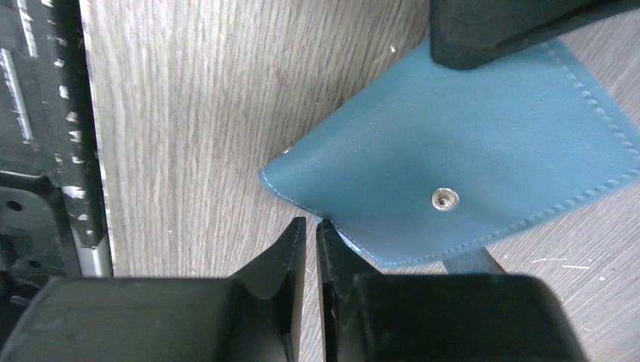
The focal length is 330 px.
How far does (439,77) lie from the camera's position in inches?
3.96

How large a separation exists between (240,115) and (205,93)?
1.5 centimetres

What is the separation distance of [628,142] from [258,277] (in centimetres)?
10.4

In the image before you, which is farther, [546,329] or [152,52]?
[152,52]

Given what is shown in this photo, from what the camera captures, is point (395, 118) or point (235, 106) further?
point (235, 106)

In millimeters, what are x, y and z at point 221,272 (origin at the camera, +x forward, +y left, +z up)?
(190, 55, -51)

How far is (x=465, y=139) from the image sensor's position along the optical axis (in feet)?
0.33

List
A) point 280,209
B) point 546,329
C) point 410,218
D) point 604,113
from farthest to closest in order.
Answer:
1. point 280,209
2. point 410,218
3. point 604,113
4. point 546,329

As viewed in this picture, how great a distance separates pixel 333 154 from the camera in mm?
117

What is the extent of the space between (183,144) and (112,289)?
116mm

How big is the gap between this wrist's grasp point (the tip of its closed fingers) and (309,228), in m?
0.02

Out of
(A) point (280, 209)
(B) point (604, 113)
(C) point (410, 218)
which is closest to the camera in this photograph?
(B) point (604, 113)

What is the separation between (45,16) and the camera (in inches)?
4.31

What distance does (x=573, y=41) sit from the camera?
11.9 cm

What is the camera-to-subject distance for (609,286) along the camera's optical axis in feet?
0.68

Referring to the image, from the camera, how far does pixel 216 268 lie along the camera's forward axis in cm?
18.8

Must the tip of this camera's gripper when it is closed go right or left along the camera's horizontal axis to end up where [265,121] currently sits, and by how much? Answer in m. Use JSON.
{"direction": "left", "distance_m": 0.018}

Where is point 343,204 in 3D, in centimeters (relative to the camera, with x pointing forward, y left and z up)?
(12.1, -1.0, -0.7)

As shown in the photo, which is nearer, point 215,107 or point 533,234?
point 215,107

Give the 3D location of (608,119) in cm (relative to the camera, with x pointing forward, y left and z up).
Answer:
(8.8, -7.9, 1.8)

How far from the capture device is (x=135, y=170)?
5.79 inches

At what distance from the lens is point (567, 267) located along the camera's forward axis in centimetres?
19.6

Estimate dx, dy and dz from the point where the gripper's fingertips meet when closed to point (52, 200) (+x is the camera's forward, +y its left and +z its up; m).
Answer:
(0.002, 0.121, 0.011)

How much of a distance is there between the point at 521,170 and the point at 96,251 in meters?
0.20

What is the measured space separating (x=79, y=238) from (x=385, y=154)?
163mm

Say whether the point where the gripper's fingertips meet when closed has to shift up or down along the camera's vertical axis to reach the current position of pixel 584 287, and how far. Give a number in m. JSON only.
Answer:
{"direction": "down", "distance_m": 0.048}
